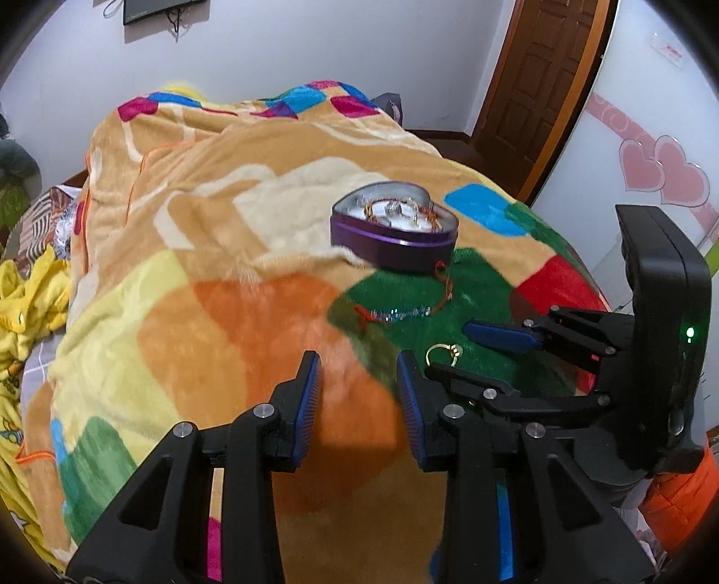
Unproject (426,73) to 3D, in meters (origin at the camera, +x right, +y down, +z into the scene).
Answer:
(0.424, -1.382, 1.336)

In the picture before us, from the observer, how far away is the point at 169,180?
299 mm

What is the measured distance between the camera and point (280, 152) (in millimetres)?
285

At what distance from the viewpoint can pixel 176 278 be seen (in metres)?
0.146

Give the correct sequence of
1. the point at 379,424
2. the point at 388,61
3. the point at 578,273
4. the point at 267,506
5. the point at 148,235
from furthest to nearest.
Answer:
the point at 388,61 → the point at 578,273 → the point at 148,235 → the point at 379,424 → the point at 267,506

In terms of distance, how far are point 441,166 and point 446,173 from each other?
30 millimetres

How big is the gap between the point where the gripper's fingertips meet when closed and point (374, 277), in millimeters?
88

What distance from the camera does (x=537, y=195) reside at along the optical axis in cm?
102.8

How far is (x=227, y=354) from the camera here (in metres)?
0.119

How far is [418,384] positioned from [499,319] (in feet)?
0.414

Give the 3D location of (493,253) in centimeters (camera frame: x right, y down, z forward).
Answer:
(11.7, -3.2, 22.4)

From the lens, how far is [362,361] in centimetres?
15.1

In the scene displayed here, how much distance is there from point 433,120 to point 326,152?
6.081 ft

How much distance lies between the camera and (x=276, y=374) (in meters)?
0.121

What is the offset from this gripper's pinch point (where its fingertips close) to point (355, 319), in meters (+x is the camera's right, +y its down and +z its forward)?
(-0.003, -0.016, 0.047)

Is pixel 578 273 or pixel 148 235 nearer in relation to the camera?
pixel 148 235

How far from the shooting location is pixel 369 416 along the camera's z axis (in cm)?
12.6

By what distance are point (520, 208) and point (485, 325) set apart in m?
0.239

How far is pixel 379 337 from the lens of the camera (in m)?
0.171

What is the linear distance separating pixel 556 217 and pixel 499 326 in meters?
1.179

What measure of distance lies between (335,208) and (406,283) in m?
0.077

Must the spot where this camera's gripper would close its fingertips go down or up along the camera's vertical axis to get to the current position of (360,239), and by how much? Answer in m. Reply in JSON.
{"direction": "up", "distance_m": 0.071}

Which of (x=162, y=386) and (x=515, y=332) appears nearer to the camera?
(x=162, y=386)

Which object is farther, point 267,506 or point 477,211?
point 477,211

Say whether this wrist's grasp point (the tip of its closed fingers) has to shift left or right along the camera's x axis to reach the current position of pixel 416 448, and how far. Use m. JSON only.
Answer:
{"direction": "right", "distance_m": 0.017}

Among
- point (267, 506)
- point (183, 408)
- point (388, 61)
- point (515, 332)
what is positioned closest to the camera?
point (267, 506)

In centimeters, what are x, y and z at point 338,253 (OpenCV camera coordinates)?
(-1.7, -2.8, 21.0)
